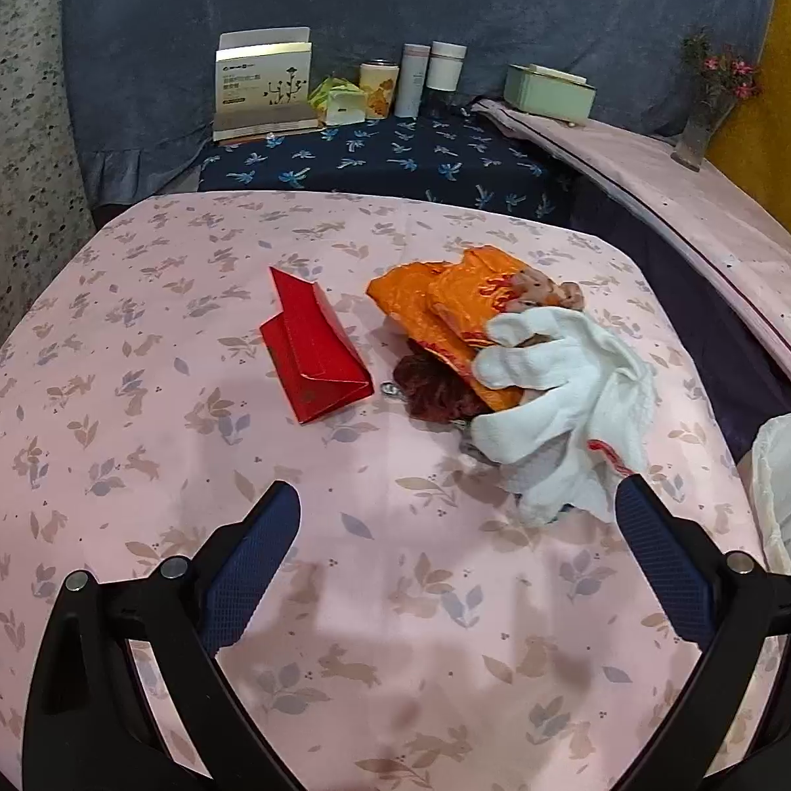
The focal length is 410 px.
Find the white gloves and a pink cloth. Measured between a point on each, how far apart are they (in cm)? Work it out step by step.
White gloves: pixel (557, 390), depth ~ 19.5 cm
Pink cloth: pixel (124, 397), depth ~ 20.9 cm
Gap across the image ~ 27.9 cm
Depth gap = 20.9 - 19.5 = 1.4 cm
Total distance = sqrt(gap across the image**2 + depth gap**2) = sqrt(27.9**2 + 1.4**2) = 27.9 cm
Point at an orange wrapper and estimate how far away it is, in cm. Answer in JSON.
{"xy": [453, 304], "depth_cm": 22.0}
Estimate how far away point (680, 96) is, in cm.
90.8
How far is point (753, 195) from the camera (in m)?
0.900
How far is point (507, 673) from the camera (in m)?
0.153
